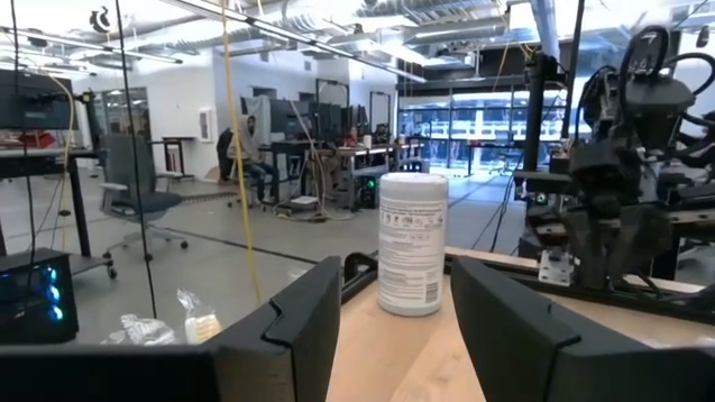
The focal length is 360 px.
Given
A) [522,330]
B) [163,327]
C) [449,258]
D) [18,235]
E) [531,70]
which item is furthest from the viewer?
[18,235]

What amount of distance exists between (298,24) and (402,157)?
2.254m

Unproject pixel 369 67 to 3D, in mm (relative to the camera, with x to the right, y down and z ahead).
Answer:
(188, -2019, 5532)

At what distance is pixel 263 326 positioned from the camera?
64 millimetres

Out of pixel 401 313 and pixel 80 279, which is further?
pixel 80 279

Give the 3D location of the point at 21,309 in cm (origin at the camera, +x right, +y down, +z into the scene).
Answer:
(-164.8, 53.2, 178.0)

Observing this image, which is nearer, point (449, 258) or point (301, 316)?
point (301, 316)

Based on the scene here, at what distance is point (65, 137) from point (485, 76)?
4.886 meters

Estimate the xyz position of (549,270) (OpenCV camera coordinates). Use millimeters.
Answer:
(362, 130, 678)

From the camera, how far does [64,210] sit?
2.596 metres

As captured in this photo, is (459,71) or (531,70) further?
(459,71)

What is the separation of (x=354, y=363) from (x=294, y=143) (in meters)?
4.238

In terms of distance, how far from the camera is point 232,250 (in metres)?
3.312

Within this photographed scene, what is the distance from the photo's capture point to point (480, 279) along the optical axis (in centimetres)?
8.6

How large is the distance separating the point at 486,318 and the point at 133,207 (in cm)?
349.6

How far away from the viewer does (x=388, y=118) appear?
5388 mm

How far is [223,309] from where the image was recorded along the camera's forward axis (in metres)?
2.277

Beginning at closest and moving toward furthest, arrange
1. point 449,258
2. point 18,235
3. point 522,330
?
point 522,330
point 449,258
point 18,235

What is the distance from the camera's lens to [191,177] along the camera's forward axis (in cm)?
556.5

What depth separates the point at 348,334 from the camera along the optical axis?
50.6 cm

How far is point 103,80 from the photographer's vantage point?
5.184m

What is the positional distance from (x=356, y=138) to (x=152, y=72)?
337.7 cm

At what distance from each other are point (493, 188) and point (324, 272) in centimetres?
530.7
